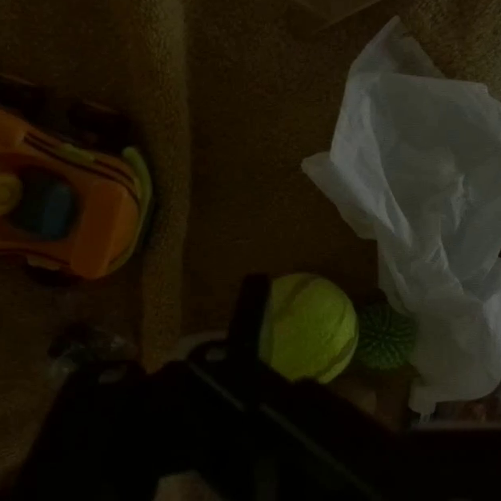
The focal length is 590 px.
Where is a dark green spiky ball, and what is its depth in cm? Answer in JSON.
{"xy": [387, 327], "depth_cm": 33.6}
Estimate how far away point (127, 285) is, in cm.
33.4
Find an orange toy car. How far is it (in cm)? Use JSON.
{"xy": [0, 191], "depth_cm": 27.0}
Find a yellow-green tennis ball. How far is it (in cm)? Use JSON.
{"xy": [309, 323], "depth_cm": 29.9}
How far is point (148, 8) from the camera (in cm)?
28.5
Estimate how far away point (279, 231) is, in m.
0.340
